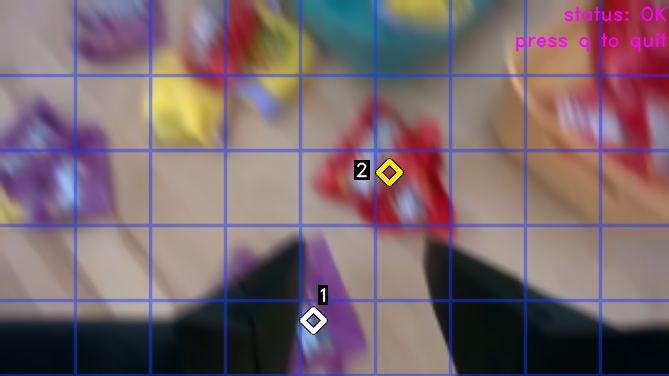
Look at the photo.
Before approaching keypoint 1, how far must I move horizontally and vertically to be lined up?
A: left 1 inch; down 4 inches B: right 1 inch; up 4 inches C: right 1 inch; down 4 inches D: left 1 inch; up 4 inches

A: left 1 inch; down 4 inches

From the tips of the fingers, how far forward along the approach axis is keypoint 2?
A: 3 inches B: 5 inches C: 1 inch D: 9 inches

B: 5 inches

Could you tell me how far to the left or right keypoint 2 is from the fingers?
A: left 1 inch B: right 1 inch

B: right 1 inch

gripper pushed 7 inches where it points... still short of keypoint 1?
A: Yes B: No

B: No

